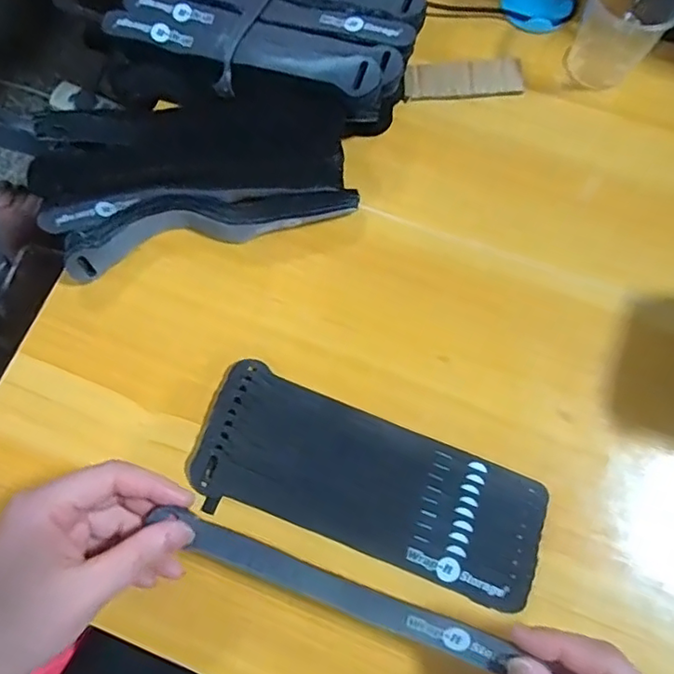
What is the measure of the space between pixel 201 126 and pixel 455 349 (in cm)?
23.4

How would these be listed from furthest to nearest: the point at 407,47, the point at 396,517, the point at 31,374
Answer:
the point at 407,47 > the point at 31,374 > the point at 396,517

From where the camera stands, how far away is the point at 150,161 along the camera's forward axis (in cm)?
39.4

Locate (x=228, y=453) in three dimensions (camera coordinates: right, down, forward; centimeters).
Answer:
(-6.4, 6.9, 33.8)

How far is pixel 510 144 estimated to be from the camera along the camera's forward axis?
42.3 cm

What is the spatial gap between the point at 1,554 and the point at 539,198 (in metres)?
0.387

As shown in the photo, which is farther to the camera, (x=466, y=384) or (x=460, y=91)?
(x=460, y=91)

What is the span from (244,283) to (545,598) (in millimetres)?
263

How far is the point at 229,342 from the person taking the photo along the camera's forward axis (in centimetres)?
37.8

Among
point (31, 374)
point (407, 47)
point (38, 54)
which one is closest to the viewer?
point (31, 374)

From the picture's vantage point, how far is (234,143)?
0.399 metres

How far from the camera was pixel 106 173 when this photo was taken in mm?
387

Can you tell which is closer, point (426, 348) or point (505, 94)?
point (426, 348)

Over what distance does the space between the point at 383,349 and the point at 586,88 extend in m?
0.277

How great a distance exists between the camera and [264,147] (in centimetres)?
39.6

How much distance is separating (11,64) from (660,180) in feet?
4.184

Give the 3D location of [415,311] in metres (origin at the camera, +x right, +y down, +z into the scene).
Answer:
(0.052, -0.017, 0.377)

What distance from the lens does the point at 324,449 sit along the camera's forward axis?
0.344 meters

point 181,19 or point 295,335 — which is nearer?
point 295,335

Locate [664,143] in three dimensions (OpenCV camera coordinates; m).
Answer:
(0.253, -0.149, 0.444)

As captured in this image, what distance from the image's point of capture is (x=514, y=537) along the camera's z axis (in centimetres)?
32.4

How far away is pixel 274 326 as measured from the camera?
378 mm

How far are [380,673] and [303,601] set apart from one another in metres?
0.056
